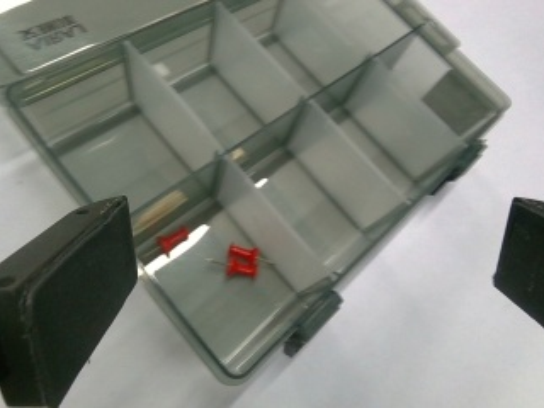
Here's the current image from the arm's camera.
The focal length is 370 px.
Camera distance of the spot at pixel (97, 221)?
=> 72 mm
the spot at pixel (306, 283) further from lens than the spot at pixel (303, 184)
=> no
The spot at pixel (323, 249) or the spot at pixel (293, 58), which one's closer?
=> the spot at pixel (323, 249)
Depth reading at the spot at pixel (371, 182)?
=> 162 mm
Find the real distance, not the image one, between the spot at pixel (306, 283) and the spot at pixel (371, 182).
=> 52 mm
